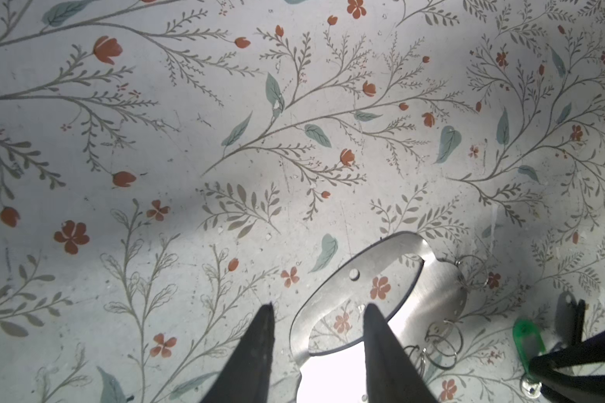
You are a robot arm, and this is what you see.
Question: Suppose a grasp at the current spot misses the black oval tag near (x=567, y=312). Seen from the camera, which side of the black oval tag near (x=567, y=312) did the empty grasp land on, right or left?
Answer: left

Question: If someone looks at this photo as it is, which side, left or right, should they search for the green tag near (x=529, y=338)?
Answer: right

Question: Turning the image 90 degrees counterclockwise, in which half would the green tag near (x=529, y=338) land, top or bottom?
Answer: top

